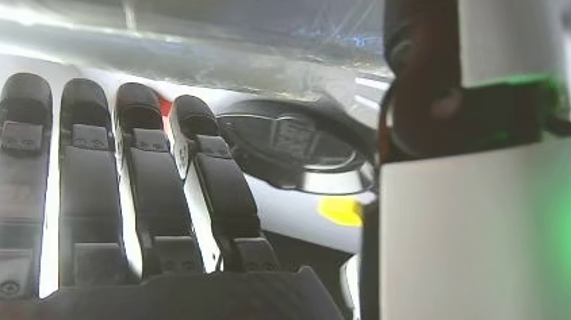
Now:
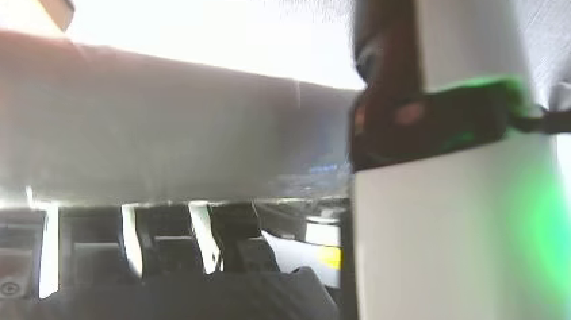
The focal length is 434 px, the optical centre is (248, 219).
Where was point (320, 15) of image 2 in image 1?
out of view
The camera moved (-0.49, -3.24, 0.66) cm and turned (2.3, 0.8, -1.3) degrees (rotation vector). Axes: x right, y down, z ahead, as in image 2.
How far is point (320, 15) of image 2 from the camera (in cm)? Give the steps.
Same point in image 1: out of view, so can't triangulate
Estimated depth: about 17.0 cm
